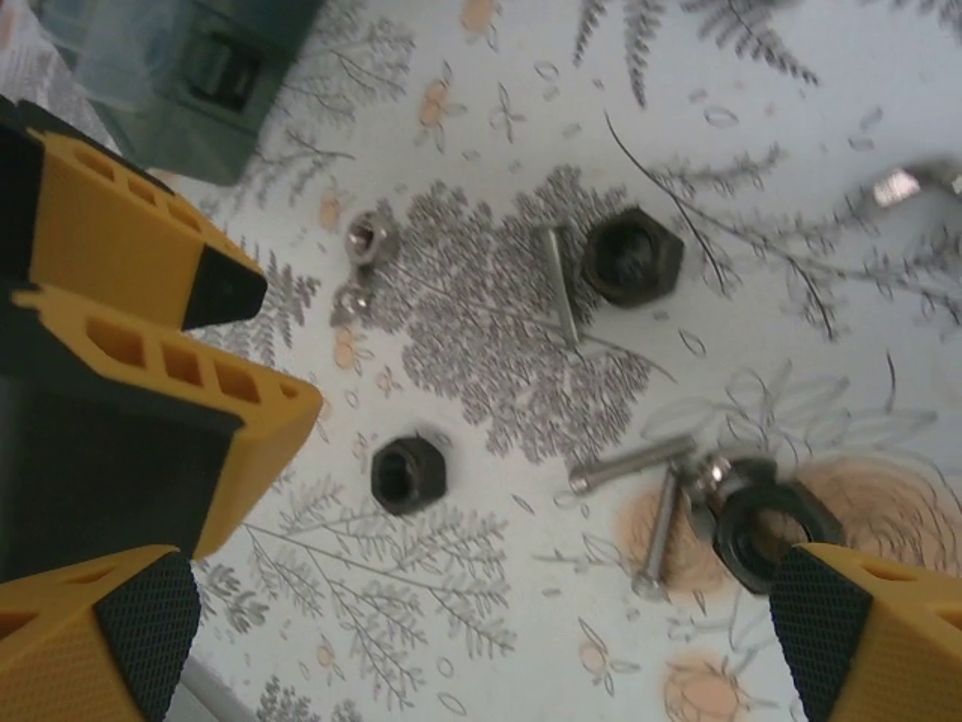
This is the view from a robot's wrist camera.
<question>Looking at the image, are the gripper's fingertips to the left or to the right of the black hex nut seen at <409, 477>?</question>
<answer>Right</answer>
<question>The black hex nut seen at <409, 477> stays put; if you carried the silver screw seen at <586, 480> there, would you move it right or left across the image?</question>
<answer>Left</answer>
